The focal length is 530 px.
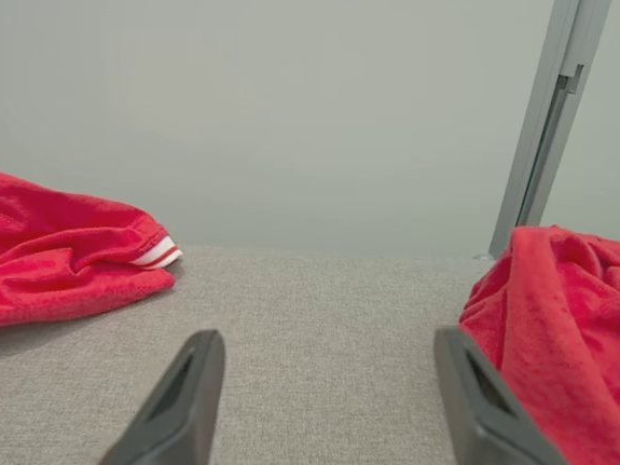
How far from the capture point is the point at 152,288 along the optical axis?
349mm

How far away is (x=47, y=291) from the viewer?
0.31m

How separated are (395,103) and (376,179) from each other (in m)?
0.10

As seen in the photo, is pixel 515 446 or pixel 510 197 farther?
pixel 510 197

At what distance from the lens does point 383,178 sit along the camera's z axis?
2.388ft

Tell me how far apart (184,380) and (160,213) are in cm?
69.1

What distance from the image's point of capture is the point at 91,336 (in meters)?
0.31

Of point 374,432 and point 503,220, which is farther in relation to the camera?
point 503,220

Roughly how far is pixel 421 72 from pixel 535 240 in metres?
0.48

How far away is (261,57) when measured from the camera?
672mm

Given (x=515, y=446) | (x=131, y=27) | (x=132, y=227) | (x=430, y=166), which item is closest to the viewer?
(x=515, y=446)

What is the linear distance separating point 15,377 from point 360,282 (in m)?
0.23

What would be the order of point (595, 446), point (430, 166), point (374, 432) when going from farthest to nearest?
point (430, 166) > point (374, 432) > point (595, 446)

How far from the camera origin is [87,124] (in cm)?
70.7

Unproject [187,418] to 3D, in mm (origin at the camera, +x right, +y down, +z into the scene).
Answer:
(-18, 28, 78)

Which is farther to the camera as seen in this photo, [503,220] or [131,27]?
[503,220]

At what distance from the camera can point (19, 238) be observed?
34.0 centimetres

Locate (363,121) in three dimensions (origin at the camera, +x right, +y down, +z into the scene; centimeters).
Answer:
(7.0, -13.8, 69.8)

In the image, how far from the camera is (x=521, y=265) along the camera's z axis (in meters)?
0.23

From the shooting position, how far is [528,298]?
0.21 m

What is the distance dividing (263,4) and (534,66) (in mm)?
332

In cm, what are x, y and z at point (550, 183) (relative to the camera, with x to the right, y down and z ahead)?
(33.5, -6.7, 73.5)

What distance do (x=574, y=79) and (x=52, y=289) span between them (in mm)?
647
